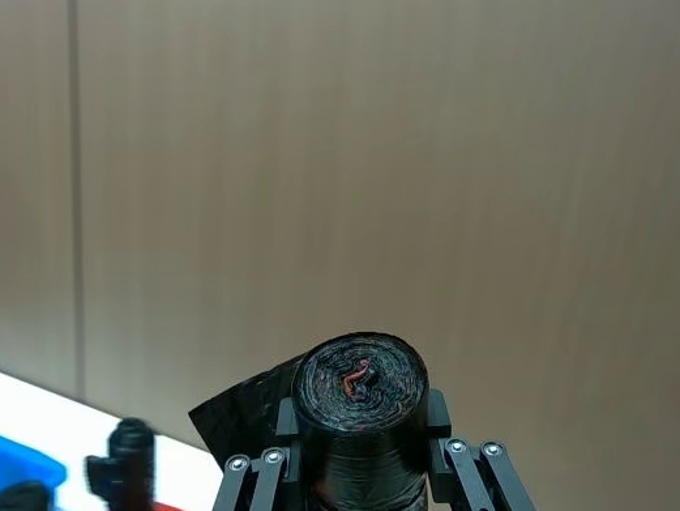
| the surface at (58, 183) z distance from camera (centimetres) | 65 |
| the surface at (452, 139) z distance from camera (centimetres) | 46 |
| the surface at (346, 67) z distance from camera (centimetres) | 48 |
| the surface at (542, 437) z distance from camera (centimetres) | 48 |
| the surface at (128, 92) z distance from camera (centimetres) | 58 |
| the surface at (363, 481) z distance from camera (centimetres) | 13 |
